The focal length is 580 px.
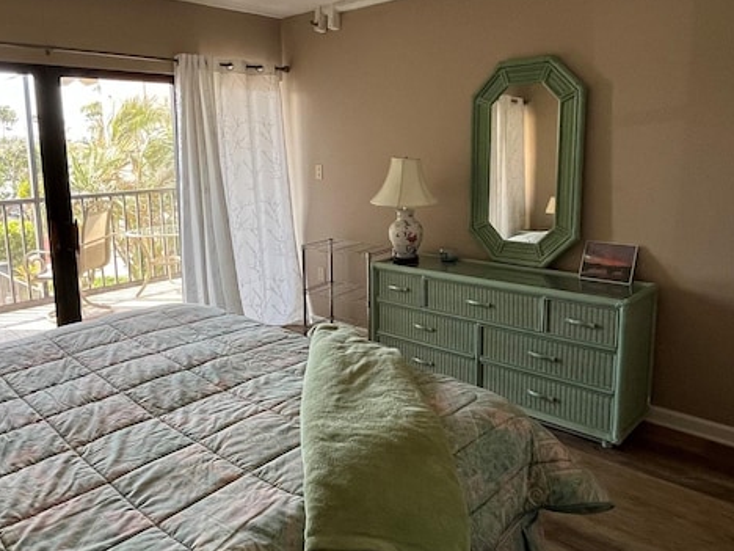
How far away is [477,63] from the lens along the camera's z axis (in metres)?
3.21

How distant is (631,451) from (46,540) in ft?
8.02

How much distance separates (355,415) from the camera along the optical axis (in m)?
1.39

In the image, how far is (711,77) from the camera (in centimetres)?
254

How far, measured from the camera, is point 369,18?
3.64 m

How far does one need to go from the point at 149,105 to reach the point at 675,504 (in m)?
3.56

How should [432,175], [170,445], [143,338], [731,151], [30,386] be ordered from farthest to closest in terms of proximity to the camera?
[432,175] → [731,151] → [143,338] → [30,386] → [170,445]

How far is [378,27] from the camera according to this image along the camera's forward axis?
3.61 metres

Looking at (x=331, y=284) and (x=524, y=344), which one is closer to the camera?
(x=524, y=344)

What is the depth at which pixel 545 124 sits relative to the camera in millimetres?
3011

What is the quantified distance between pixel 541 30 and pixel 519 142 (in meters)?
0.57

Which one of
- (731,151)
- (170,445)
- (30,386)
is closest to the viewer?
(170,445)

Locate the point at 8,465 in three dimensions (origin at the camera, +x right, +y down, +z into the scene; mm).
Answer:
(-827, 437, 1313)

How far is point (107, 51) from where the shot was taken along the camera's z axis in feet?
10.6

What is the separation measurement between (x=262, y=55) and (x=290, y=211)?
1.15m

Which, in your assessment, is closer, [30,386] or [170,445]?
[170,445]

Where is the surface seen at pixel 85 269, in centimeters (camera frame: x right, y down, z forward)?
(-209, -5, 417)

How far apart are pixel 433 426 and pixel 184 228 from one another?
9.15 ft

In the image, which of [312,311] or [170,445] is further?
[312,311]

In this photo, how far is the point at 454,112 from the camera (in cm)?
337

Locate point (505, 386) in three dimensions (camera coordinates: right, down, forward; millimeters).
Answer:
(689, 552, 2982)

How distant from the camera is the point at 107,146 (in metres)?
3.63

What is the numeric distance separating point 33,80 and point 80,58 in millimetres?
283
